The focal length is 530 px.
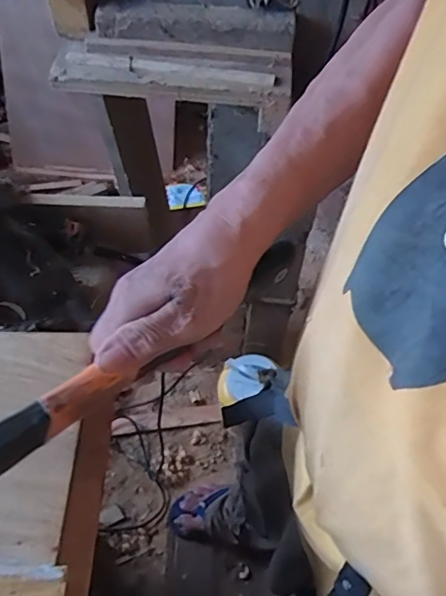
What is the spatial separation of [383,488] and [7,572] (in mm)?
280

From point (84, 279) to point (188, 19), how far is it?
35.4cm

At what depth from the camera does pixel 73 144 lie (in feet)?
6.32

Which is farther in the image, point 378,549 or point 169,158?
point 169,158

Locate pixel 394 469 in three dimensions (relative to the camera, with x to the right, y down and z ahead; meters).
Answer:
(0.077, 0.076, 0.237)

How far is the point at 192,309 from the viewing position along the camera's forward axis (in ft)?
1.06

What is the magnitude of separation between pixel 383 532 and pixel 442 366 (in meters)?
0.10

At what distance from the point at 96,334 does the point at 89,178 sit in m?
1.70

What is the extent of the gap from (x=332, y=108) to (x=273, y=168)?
5.6 centimetres

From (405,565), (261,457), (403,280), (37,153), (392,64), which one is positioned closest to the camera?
(403,280)

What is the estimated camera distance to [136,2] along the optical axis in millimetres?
667

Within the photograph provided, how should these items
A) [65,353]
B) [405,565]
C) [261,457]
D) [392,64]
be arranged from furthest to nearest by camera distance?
[261,457] → [65,353] → [392,64] → [405,565]

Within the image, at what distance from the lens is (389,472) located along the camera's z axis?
241 mm

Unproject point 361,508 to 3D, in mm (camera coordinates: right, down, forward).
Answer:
(70, 106, 269)

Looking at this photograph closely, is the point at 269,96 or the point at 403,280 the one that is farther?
the point at 269,96

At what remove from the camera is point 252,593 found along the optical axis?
3.691 feet

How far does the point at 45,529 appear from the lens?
39.6cm

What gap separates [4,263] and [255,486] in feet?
1.33

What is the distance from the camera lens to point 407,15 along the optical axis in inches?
13.03

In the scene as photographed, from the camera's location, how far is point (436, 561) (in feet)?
0.74

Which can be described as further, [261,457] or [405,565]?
[261,457]

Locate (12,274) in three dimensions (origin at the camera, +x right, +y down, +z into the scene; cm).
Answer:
(-21.4, -2.4, 53.4)

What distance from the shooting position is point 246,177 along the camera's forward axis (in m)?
0.35
